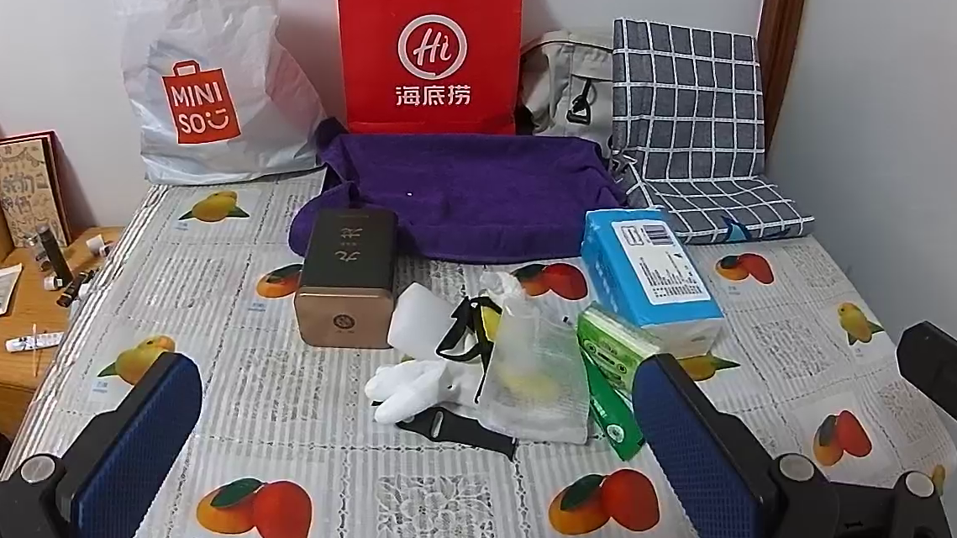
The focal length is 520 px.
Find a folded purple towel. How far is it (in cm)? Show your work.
Position in the image: (461, 198)
Edges: (322, 188), (627, 204)
Size in pixels = √((627 - 322)² + (204 - 188)²) = 305 px
True size ≈ 34.6 cm
Distance from the camera = focal length · true size / size in pixels = 520 · 34.6 / 305 = 59.0 cm
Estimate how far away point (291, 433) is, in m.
0.361
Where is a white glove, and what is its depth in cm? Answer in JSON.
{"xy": [419, 383], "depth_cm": 35.6}
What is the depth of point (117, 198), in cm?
84.5
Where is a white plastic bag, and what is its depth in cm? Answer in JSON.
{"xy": [209, 72], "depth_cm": 53.2}
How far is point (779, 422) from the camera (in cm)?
34.4
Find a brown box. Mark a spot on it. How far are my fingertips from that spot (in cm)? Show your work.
Where the fingertips would meet: pixel (417, 345), depth ≈ 13.1 cm
Brown box: pixel (348, 291), depth ≈ 40.6 cm
Ahead = object depth - fingertip depth = 40.6 - 13.1 = 27.5 cm
Right of the fingertips ≈ -5.6 cm
Down from the fingertips ≈ 2.9 cm
Total distance = √(ahead² + right² + down²) = √(27.5² + (-5.6)² + 2.9²) = 28.2 cm
